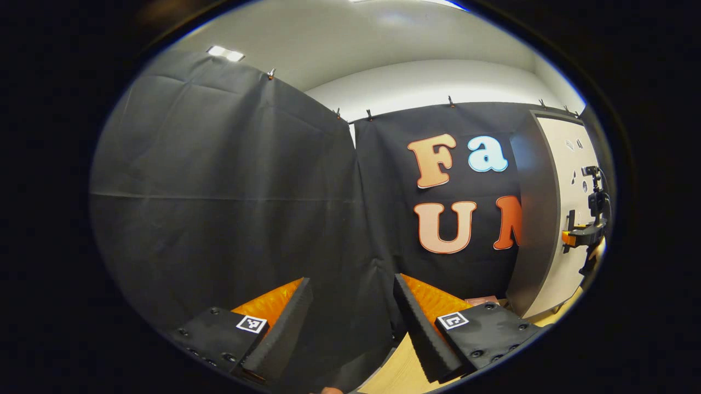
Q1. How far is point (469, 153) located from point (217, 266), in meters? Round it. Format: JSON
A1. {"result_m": 1.19}

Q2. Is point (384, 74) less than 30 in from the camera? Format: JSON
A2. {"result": false}

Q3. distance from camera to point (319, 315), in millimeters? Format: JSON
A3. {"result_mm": 576}

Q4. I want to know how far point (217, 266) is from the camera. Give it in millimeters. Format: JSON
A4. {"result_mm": 308}

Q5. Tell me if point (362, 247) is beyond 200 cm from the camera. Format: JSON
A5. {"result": false}

